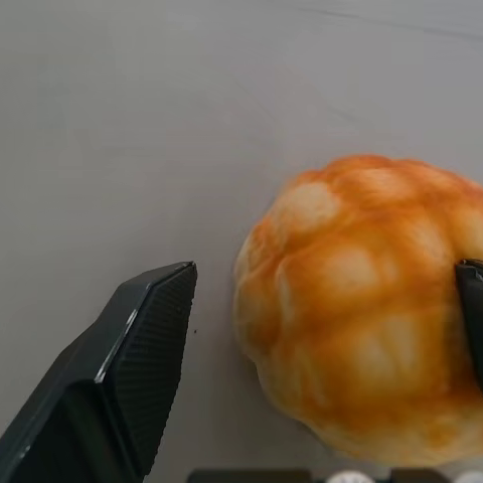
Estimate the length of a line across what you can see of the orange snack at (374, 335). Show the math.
Actual size ≈ 7.5 cm
Edges: (344, 453), (421, 162)
Size in the image = sqrt((421 - 344)^2 + (453 - 162)^2) = 301 px
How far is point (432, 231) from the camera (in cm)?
9.0
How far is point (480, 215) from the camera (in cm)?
9.6
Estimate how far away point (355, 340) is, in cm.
7.9
